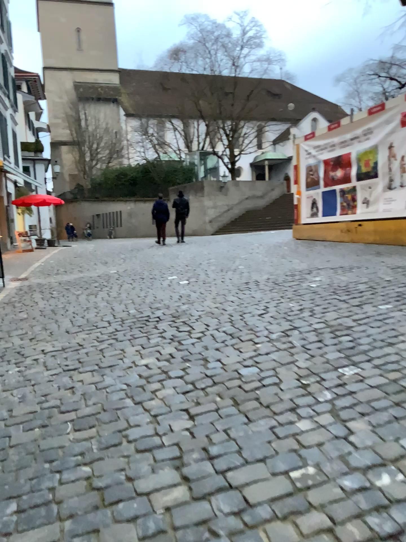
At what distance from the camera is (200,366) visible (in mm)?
3412

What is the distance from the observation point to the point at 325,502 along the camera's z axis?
183 cm

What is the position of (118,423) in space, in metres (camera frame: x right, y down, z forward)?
(-0.50, 0.94, 2.66)

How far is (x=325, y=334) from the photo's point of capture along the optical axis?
3809mm

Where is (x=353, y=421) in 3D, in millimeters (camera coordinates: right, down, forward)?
(815, 843, 2416)

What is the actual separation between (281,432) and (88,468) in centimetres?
101

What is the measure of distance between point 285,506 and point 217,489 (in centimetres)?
31

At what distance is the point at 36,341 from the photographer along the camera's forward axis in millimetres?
4492

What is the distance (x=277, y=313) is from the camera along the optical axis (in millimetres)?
4535

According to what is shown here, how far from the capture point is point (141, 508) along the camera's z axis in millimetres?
1898

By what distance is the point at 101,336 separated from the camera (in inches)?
174

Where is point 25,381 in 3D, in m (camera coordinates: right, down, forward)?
(-1.36, 0.89, 3.45)

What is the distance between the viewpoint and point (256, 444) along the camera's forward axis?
7.52 ft

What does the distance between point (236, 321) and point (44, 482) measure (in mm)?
2569

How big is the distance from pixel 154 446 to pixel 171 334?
189cm

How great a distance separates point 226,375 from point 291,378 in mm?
470

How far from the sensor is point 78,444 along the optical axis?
246cm

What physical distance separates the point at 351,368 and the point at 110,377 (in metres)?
1.75
